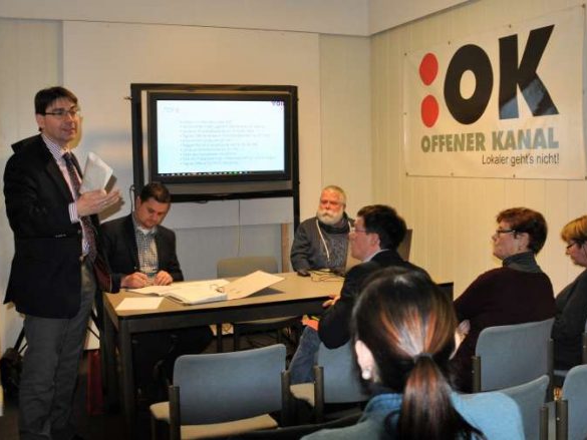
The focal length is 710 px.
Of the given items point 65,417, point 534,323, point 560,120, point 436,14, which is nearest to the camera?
point 534,323

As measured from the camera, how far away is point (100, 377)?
14.1ft

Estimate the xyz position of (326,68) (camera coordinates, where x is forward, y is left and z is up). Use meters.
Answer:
(6.33, -0.30, 1.36)

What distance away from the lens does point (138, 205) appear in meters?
4.39

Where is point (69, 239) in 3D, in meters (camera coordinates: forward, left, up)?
(3.37, 1.06, -0.09)

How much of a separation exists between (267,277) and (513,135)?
201 centimetres

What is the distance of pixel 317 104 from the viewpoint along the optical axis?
6.24 meters

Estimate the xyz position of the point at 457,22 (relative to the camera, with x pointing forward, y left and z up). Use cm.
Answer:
(528, -123, 149)

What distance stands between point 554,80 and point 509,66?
436mm

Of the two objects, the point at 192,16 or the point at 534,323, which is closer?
the point at 534,323

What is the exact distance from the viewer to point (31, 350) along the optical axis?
11.0 ft

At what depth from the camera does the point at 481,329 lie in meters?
3.26

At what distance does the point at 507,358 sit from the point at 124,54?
3.96 m

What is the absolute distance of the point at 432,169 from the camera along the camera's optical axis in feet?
18.6

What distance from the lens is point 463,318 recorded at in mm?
3351

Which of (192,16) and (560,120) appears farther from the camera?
(192,16)

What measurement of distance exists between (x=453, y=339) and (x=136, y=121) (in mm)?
4260

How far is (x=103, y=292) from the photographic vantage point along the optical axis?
3.90 meters

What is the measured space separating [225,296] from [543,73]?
247 cm

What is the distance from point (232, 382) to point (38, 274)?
1.21m

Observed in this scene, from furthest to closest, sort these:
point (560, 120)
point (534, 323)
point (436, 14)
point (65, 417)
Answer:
point (436, 14) > point (560, 120) > point (65, 417) > point (534, 323)

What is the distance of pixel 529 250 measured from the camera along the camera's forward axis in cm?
356

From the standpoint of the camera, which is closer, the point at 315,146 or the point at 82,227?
the point at 82,227
